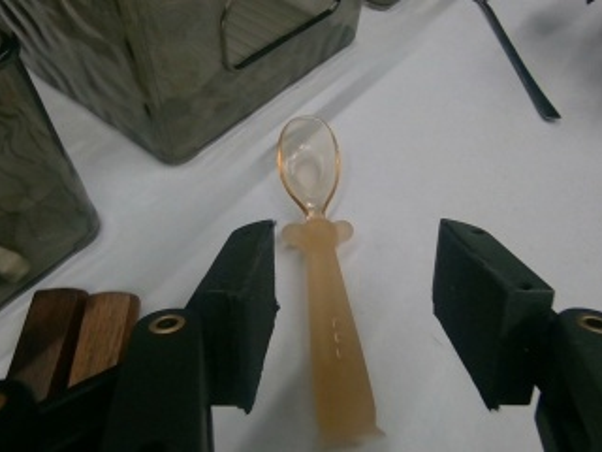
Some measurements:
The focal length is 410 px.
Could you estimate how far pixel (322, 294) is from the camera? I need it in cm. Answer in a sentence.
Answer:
Pixel (322, 294) has a depth from the camera of 13.9 centimeters.
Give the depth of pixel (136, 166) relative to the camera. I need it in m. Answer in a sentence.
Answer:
The camera sees pixel (136, 166) at a depth of 0.181 meters.
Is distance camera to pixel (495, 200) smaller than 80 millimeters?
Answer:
nope
